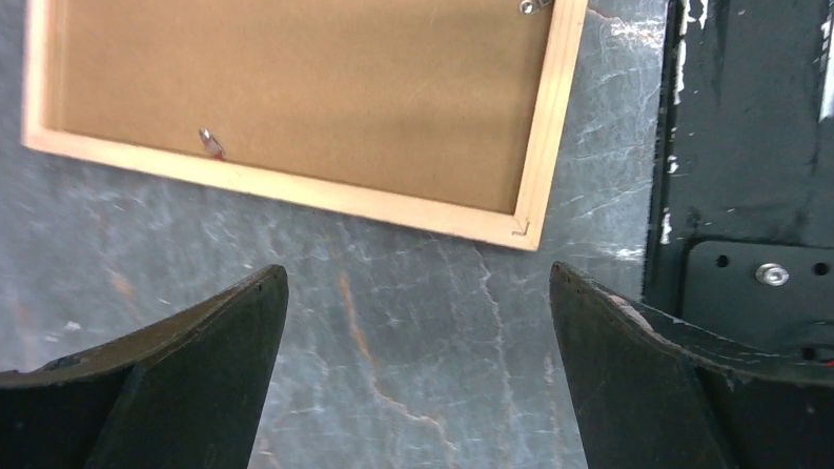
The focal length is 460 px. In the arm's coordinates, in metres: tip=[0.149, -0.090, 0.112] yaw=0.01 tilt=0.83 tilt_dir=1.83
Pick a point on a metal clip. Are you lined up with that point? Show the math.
Metal clip: pixel (541, 0)
Going straight down, the gripper lands at: (463, 238)
Gap right in the picture ≈ 0.037 m
Gap up in the picture ≈ 0.119 m
Picture right, in the arm's axes = (cos(yaw), sin(yaw)) = (cos(0.01), sin(0.01)) = (1.000, 0.010)
Picture up, in the arm's axes = (-sin(yaw), cos(yaw)) = (-0.010, 1.000)
Move = gap right * picture right + gap up * picture up = 0.037 * (1.000, 0.010) + 0.119 * (-0.010, 1.000) = (0.036, 0.119) m
Target = tip + move = (0.149, -0.090) + (0.036, 0.119) = (0.185, 0.029) m
Length of the move = sqrt(0.036^2 + 0.119^2) = 0.124 m
Lined up (within 0.02 m)? 0.124 >= 0.02, so no
